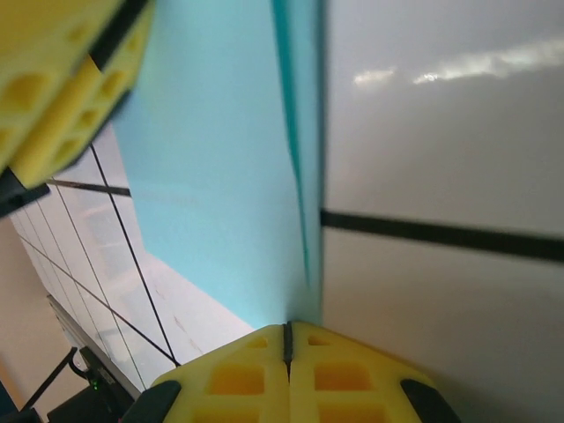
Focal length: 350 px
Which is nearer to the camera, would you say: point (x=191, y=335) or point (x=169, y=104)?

Point (x=169, y=104)

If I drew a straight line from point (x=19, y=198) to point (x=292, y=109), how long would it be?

~0.101 m

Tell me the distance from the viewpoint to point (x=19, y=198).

~0.114 m

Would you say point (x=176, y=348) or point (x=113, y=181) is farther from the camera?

Point (x=176, y=348)

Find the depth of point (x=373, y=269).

~0.067 m

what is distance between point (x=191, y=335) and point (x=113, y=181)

~0.076 m

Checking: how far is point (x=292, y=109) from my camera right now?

~0.066 m

